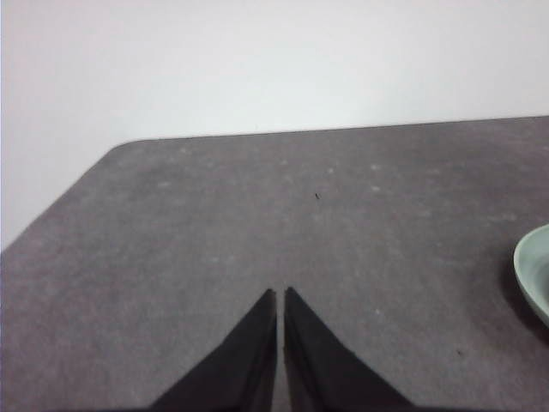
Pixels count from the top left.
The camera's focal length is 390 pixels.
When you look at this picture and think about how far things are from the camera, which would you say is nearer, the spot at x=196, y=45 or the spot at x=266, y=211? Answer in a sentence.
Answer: The spot at x=266, y=211 is closer.
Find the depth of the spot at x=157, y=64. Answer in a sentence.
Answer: That's 0.656 metres.
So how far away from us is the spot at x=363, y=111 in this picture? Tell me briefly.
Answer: Estimated at 0.709 metres.
